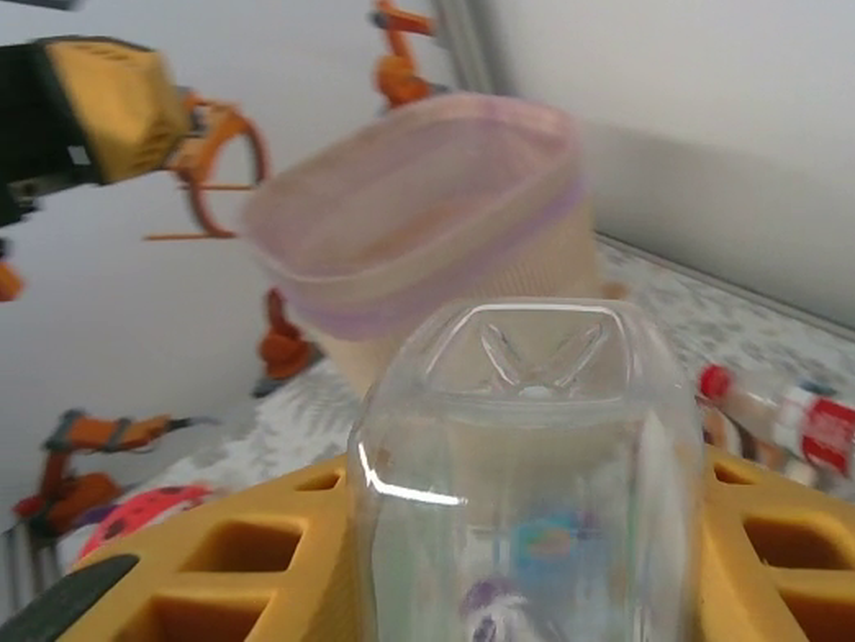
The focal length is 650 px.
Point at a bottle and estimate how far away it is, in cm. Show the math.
Position in the image: (842, 436)
Edge pixels: (783, 445), (814, 384)
Apparent span = √((814 - 783)² + (445 - 384)²) = 68 px
Real span ≈ 5.5 cm
Distance from the camera = focal length · real span / apparent span = 650 · 5.5 / 68 = 52.6 cm
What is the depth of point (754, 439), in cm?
53.0
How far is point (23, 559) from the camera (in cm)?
68.0
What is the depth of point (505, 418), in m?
0.074
